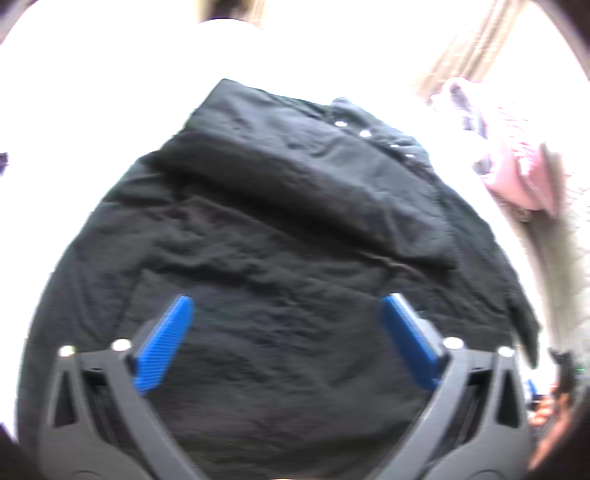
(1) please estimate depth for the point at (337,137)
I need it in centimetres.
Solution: 28.0 cm
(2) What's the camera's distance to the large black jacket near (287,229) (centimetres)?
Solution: 18.6 cm
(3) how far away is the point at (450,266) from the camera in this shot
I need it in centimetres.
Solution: 23.3 cm
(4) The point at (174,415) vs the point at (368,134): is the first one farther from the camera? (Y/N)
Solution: N
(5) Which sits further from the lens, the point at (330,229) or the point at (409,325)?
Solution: The point at (330,229)
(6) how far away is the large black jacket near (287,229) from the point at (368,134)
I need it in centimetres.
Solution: 28.8 cm
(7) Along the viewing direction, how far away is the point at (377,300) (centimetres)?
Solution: 18.4 cm
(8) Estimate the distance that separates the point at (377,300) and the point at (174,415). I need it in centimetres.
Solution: 18.1 cm
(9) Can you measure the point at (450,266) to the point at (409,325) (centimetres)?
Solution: 22.2 cm
